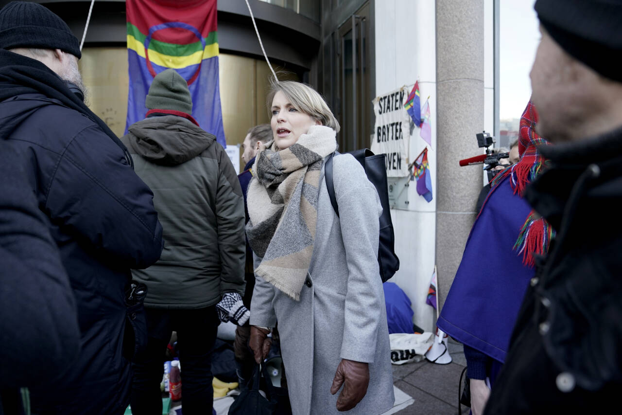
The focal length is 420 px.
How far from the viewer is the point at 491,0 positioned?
4.08 meters

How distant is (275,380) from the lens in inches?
130

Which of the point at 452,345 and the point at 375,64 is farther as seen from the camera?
the point at 375,64

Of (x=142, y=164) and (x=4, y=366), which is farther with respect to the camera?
(x=142, y=164)

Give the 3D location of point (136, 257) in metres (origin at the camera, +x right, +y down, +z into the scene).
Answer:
(-0.58, 0.17, 1.41)

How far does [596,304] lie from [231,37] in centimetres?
608

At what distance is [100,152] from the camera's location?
51.8 inches

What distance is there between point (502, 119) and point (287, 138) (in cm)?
322

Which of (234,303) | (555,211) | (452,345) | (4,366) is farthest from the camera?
(452,345)

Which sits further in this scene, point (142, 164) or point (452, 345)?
point (452, 345)

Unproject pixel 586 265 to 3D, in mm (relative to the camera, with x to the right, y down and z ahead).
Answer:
(377, 79, 579)

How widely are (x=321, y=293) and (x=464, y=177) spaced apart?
2.68 meters

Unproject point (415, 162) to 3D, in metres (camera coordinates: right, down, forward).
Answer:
(1.02, -0.44, 4.13)

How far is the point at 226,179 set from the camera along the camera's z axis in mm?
2488

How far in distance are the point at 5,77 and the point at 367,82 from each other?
4.39 metres

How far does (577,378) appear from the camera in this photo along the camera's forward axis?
54cm

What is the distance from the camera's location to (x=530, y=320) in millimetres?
737

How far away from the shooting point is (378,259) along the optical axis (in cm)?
198

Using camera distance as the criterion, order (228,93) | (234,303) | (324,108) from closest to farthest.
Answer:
(324,108) < (234,303) < (228,93)

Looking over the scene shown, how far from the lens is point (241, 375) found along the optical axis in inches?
121

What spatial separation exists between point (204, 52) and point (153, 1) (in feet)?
2.28

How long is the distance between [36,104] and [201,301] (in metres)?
1.40

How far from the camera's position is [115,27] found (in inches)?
219
